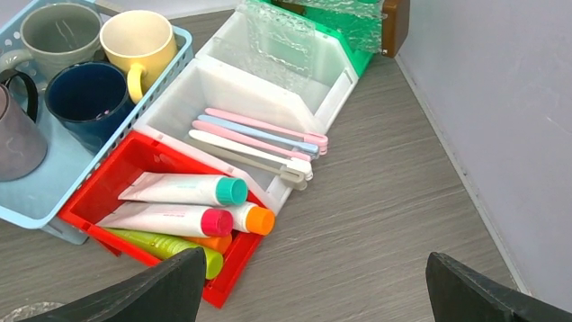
After a 80 centimeters push forward along its pointing axis, is the end effector still shy of the white bin located at (198,99)? Return JSON.
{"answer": false}
Give the horizontal offset in the image from the fingertips to the toothpaste tubes located at (175,219). (Unit: cm) Return JSON. Use signs: + is right.
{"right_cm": -14.1}
Measured only along the gripper's pointing direction, how far away from the fingertips is the red bin located at (103,184)? (Unit: cm) Return JSON.
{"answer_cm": 20.5}
tcp to the toothpaste tubes located at (175,219) along the approach axis, how far
(Unit: cm) Return JSON.
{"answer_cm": 16.1}
my fingertips and the toothbrushes located at (259,134): how far apart? (Unit: cm) Return JSON.
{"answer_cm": 36.3}
For the red bin located at (103,184), what's the left/right correction for the gripper? (Unit: cm) Return JSON. Positive means right.
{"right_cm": -22.8}
